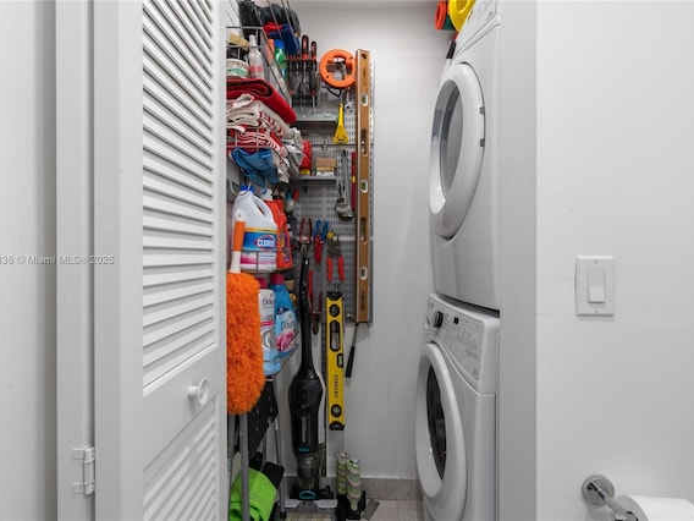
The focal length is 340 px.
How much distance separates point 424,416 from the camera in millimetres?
1506

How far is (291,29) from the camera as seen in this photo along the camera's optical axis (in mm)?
1447

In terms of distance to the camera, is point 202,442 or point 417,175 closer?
point 202,442

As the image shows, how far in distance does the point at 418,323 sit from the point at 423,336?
0.17 m

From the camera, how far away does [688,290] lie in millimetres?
712

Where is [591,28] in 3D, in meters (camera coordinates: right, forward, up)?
(0.51, 0.70, 0.48)

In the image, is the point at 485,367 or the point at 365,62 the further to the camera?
the point at 365,62

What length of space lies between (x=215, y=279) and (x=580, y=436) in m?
0.89

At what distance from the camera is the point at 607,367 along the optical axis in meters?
0.72

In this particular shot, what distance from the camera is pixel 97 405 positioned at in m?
0.47

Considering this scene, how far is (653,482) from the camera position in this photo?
0.72 meters

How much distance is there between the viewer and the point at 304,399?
1.57m

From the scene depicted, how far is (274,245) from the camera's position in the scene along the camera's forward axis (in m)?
1.13

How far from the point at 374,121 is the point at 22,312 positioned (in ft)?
5.52

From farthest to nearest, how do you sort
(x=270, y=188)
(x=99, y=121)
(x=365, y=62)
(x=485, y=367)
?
(x=365, y=62), (x=270, y=188), (x=485, y=367), (x=99, y=121)

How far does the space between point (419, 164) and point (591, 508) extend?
4.95 feet

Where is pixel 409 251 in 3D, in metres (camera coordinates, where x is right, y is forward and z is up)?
(0.34, 1.81, 0.05)

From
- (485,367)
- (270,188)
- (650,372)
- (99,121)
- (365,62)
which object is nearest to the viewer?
(99,121)

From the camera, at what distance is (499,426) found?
0.89m

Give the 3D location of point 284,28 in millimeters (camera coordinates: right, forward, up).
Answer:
(-268, 1443, 988)

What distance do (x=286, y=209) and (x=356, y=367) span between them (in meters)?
0.91

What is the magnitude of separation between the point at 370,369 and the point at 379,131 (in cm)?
128
